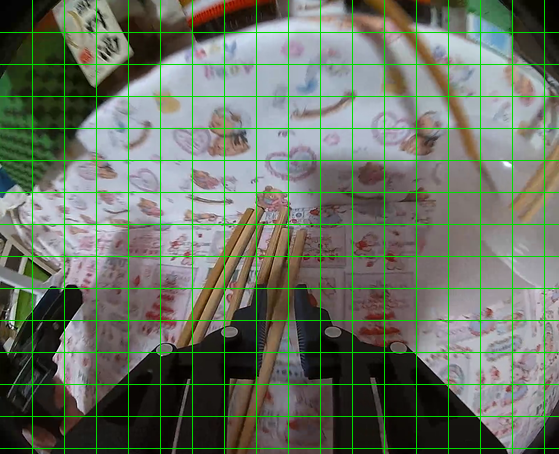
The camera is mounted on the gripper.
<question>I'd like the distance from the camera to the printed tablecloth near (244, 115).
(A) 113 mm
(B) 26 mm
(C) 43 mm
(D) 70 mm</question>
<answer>A</answer>
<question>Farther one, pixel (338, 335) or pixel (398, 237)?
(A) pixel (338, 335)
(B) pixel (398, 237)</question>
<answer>B</answer>
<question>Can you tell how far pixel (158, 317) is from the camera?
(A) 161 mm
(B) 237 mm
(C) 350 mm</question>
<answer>A</answer>
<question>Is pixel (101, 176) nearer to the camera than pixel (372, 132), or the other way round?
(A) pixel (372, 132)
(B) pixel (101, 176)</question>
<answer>A</answer>
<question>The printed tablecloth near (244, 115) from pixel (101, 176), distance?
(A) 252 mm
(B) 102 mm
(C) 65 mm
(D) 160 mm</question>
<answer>D</answer>
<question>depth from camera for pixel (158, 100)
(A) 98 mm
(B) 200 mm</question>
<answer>A</answer>
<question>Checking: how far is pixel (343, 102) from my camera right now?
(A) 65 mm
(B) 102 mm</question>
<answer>B</answer>
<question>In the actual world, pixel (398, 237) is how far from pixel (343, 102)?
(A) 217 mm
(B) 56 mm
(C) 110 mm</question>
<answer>C</answer>
